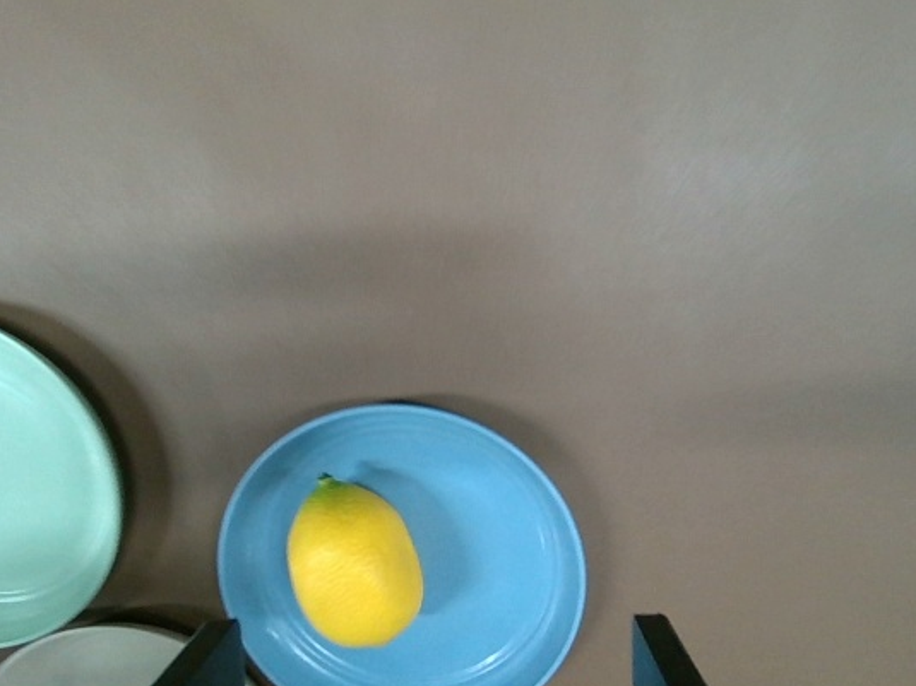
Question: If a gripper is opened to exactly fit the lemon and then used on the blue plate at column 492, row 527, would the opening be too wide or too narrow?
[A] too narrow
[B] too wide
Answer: [A]

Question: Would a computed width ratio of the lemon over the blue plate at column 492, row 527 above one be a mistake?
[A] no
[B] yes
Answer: [B]

